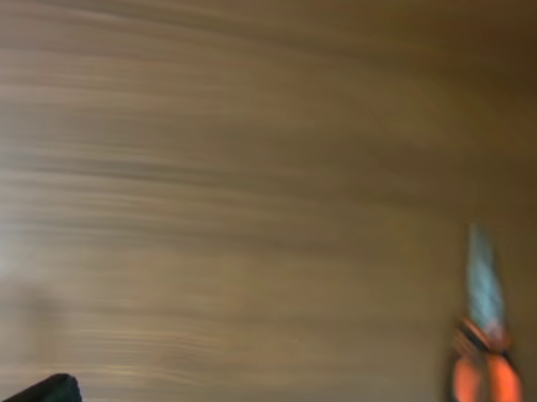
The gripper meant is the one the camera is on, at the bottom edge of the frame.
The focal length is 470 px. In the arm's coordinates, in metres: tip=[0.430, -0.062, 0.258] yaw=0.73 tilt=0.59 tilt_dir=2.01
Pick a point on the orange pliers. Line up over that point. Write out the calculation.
Orange pliers: at (482, 369)
Spot straight below the gripper: (245, 320)
Offset right in the picture ≈ 0.191 m
Offset up in the picture ≈ -0.039 m
Picture right, in the arm's axes = (cos(yaw), sin(yaw)) = (cos(0.73), sin(0.73)) = (0.745, 0.667)
Picture up, in the arm's axes = (-sin(yaw), cos(yaw)) = (-0.667, 0.745)
Move = offset right · picture right + offset up · picture up = 0.191 · (0.745, 0.667) + (-0.039) · (-0.667, 0.745) = (0.168, 0.098) m
New position = tip + move = (0.430, -0.062) + (0.168, 0.098) = (0.598, 0.036) m
Distance to move = √(0.168² + 0.098²) = 0.194 m
Already lined up (within 0.02 m)? 0.194 ≥ 0.02, so no
